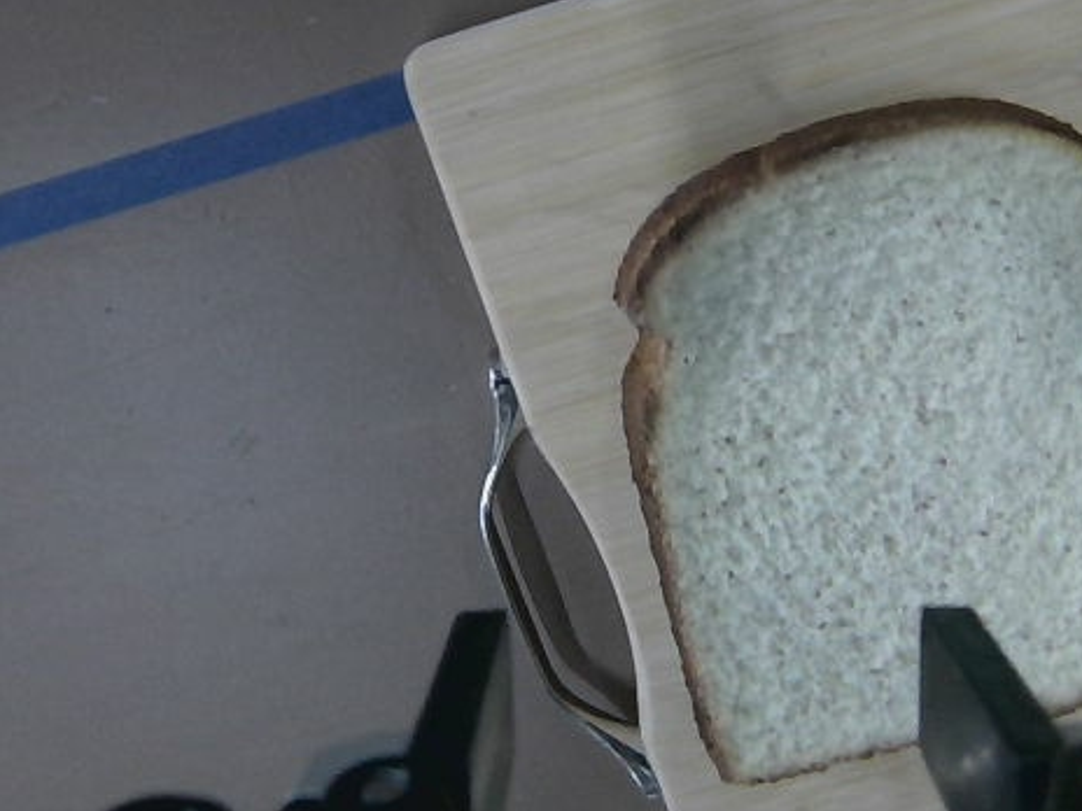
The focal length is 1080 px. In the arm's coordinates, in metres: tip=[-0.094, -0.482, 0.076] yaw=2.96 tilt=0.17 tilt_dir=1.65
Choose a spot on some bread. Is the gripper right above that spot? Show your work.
Bread: at (898, 376)
Spot straight below the gripper: (681, 502)
Offset right in the picture ≈ 0.040 m
Offset up in the picture ≈ 0.024 m
Picture right, in the arm's axes = (cos(yaw), sin(yaw)) = (cos(2.96), sin(2.96)) = (-0.984, 0.181)
Picture up, in the arm's axes = (-sin(yaw), cos(yaw)) = (-0.181, -0.984)
Move = offset right × picture right + offset up × picture up = 0.040 × (-0.984, 0.181) + 0.024 × (-0.181, -0.984) = (-0.044, -0.016) m
Target = tip + move = (-0.094, -0.482) + (-0.044, -0.016) = (-0.138, -0.498) m
Length of the move = √((-0.044)² + (-0.016)²) = 0.047 m
Lined up (within 0.02 m)? 0.047 ≥ 0.02, so no
